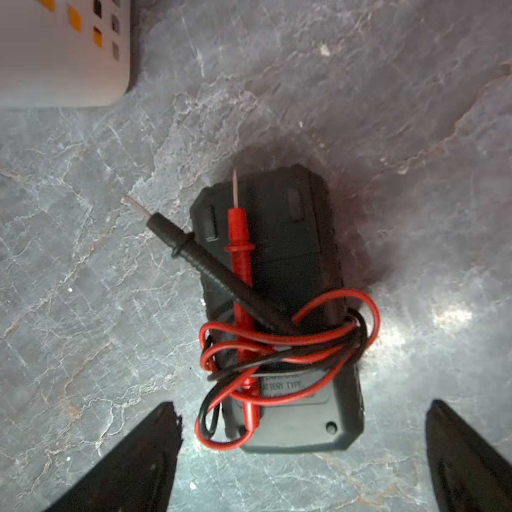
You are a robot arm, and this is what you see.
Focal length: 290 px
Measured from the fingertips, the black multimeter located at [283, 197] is 80 millimetres away.
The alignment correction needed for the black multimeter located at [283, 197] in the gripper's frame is 7 millimetres left and 53 millimetres up.
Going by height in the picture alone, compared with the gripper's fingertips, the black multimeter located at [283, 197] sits higher.
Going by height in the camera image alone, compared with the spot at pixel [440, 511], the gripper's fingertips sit higher.
